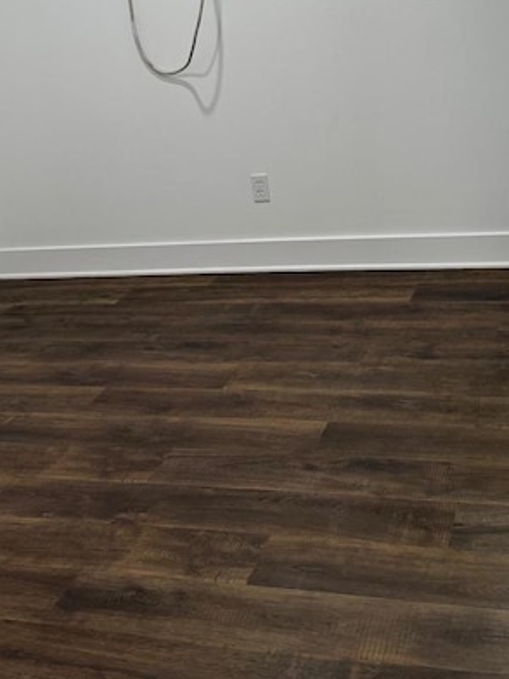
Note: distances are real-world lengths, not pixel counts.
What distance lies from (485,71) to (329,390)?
136cm

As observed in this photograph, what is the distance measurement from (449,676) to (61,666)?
0.74 metres

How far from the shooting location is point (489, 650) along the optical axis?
75.7 inches

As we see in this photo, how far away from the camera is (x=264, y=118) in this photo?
3.77 meters

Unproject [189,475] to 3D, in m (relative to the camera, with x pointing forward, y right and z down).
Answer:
(2.63, -0.17, 0.34)

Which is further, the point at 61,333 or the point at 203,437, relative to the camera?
the point at 61,333

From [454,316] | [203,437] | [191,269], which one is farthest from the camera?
[191,269]

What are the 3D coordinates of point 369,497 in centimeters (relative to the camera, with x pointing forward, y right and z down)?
(242, 27, 37)

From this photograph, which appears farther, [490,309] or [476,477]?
[490,309]

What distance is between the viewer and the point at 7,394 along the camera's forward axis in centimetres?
324

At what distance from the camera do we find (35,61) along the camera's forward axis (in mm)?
3937

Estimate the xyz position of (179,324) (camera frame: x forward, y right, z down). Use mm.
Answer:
(3601, -273, -58)

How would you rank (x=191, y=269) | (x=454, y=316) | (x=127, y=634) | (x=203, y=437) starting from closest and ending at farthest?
(x=127, y=634) → (x=203, y=437) → (x=454, y=316) → (x=191, y=269)

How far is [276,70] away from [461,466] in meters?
1.82

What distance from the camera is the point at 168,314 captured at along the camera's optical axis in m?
3.71

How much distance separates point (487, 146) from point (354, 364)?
1062 millimetres

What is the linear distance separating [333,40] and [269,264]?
3.10ft

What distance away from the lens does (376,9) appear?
3.47 metres

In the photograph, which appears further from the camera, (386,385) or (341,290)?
(341,290)

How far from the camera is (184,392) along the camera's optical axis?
308 cm

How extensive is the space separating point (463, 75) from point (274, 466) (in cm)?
170

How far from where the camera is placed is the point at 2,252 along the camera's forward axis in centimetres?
435

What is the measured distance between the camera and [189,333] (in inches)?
138
